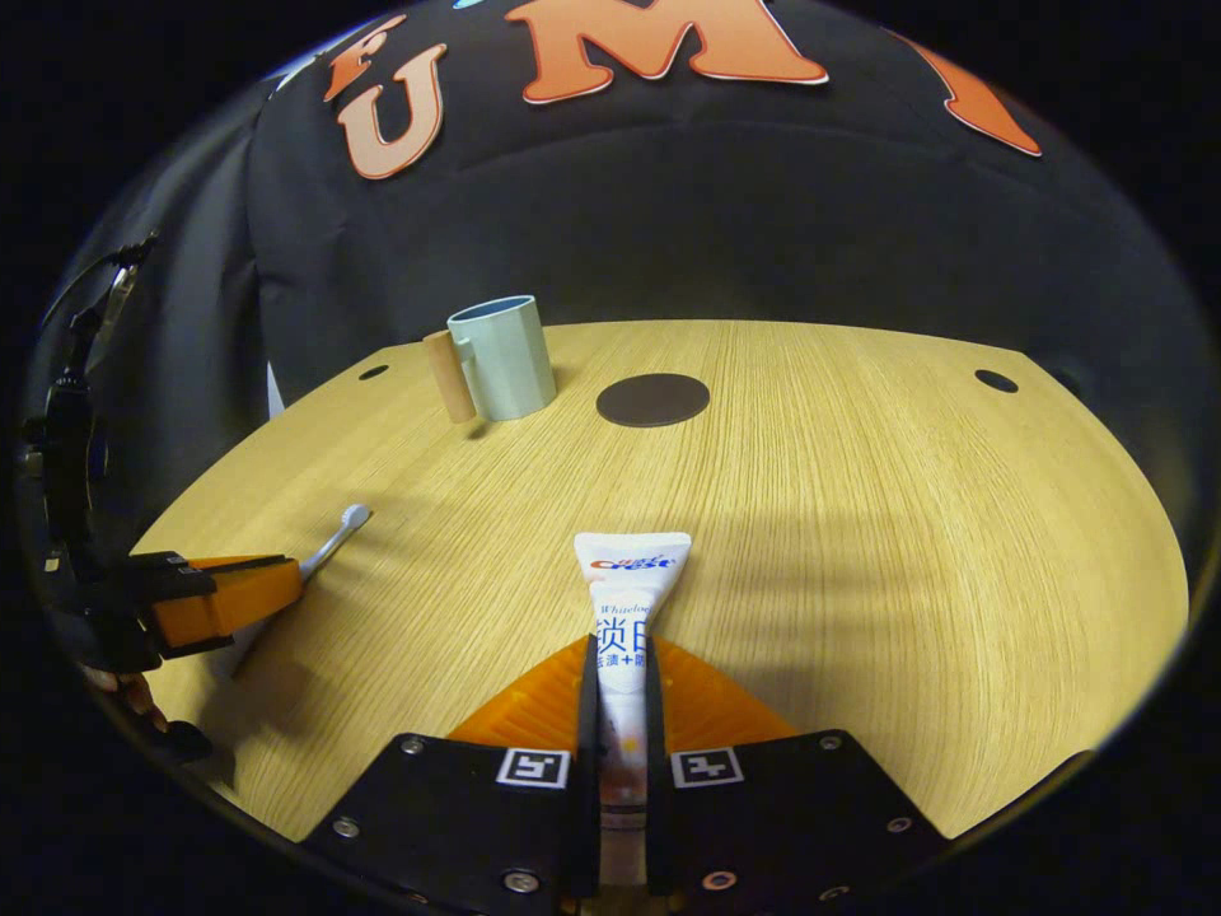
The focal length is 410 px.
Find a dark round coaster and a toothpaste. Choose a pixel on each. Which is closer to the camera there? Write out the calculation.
Dark round coaster: pixel (653, 400), depth ≈ 31.6 cm
Toothpaste: pixel (628, 611), depth ≈ 14.4 cm
Compare the depths: 14.4 < 31.6
Answer: toothpaste
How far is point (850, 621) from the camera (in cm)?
13.9
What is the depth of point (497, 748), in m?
0.065
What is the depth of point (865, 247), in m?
0.324
